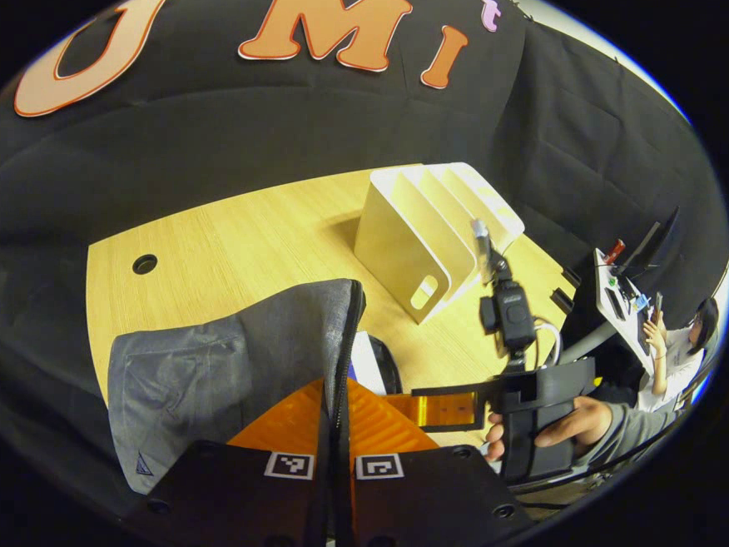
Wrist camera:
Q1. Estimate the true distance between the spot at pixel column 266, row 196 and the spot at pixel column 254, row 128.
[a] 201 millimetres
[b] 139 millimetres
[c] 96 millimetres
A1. [a] 201 millimetres

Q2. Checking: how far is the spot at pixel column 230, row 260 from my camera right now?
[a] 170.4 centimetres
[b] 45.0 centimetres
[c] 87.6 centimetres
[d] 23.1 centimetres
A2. [b] 45.0 centimetres

